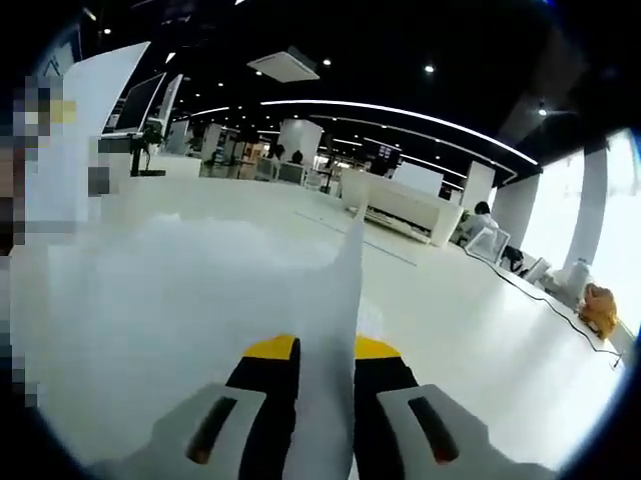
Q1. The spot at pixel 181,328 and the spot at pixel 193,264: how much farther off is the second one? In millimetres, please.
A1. about 67mm

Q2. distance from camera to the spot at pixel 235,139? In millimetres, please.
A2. about 5019mm

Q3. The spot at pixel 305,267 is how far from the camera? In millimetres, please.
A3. about 234mm

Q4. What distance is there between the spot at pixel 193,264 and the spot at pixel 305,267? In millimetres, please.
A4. about 120mm

